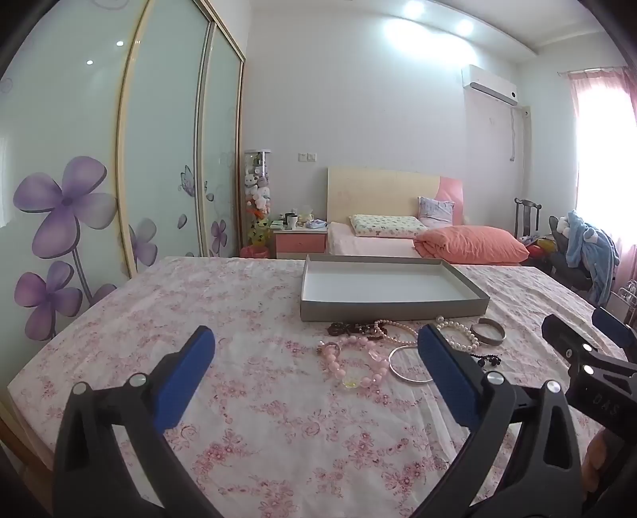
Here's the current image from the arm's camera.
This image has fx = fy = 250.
Input: Need to know the nearer one: the point at (218, 340) or the point at (313, 157).
Output: The point at (218, 340).
Input: Looking at this photo, would you say the point at (200, 359) is nearer to the camera than the point at (368, 67)? Write 1 for yes and 0 for no.
Output: 1
Input: camera to the point at (242, 91) distance pls
Measure in centimetres.
Output: Approximately 198 centimetres.
Input: Distance from camera: which is greater, the point at (238, 186) or the point at (165, 250)?
Output: The point at (238, 186).
